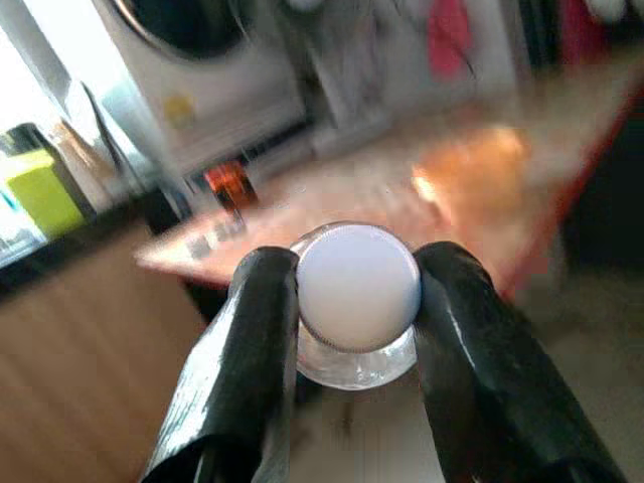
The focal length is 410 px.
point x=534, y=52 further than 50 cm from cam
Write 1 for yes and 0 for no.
1
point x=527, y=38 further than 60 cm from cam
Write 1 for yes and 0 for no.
1
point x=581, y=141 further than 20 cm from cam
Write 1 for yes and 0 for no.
1
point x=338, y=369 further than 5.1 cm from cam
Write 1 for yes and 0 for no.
1
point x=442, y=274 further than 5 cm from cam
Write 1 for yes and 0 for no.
1
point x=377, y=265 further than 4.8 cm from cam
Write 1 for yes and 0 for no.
1
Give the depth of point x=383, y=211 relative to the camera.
Roughly 56.9 cm from the viewpoint.
